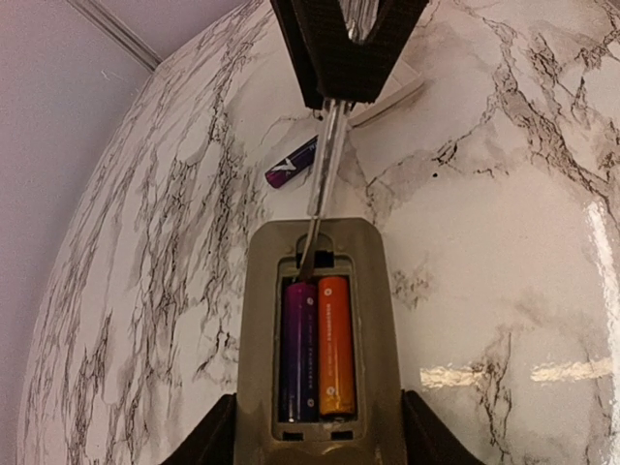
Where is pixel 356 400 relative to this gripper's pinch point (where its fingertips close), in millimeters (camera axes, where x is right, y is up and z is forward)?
(10, 10, -12)

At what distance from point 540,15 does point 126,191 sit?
1.331 ft

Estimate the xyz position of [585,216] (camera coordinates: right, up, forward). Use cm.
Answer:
(9.4, 0.8, 8.7)

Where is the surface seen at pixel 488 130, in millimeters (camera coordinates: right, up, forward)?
(75, 47, 123)

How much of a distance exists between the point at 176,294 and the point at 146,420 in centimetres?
8.1

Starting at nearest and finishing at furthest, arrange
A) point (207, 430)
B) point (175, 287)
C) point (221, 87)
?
point (207, 430), point (175, 287), point (221, 87)

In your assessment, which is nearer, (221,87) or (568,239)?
(568,239)

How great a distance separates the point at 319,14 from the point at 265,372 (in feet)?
0.315

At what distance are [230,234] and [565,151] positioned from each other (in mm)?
171

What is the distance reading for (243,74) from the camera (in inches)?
11.28

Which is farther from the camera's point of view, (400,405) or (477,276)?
(477,276)

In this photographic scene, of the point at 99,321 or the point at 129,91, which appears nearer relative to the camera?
the point at 99,321

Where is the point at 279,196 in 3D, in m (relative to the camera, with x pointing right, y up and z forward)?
(-0.019, 0.023, 0.174)

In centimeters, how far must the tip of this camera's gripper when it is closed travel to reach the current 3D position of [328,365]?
2.0

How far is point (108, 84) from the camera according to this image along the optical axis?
557mm

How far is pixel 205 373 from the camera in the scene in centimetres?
14.8

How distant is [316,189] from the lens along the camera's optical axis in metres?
0.094

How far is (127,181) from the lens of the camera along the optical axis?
0.339 m

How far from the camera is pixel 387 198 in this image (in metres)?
0.136

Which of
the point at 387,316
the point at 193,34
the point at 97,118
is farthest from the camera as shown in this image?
the point at 193,34

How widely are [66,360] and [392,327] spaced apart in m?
0.338

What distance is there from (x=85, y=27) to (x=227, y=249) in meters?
0.732

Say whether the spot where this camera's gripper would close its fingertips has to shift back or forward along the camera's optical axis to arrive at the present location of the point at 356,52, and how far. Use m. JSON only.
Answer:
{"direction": "back", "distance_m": 0.018}

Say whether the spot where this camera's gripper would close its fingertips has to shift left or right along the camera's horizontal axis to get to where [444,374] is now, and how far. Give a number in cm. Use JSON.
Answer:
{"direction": "right", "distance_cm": 4.0}

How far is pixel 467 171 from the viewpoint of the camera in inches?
4.75

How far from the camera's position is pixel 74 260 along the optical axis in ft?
1.158

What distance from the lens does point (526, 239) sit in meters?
0.097
